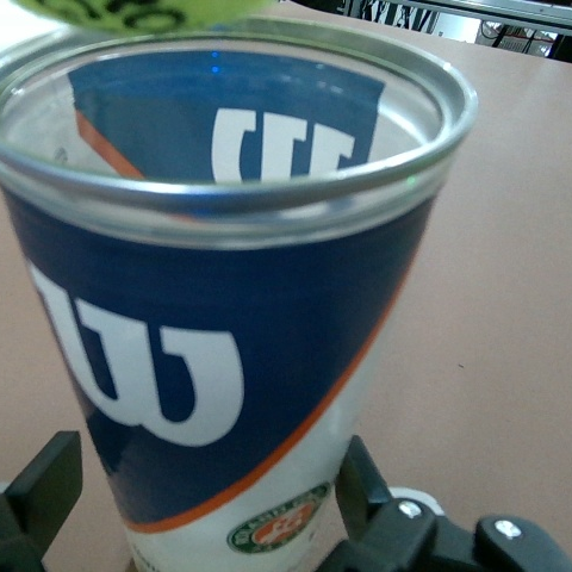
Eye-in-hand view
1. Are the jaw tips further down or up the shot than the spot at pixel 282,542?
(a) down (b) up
(b)
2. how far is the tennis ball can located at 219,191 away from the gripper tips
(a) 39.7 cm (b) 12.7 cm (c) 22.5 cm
(b)
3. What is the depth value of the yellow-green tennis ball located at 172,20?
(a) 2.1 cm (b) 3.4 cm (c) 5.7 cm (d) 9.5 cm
(d)
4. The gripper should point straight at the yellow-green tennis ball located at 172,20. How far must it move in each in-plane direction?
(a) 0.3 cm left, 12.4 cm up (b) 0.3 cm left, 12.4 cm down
(a)
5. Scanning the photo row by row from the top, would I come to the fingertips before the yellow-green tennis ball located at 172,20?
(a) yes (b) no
(b)
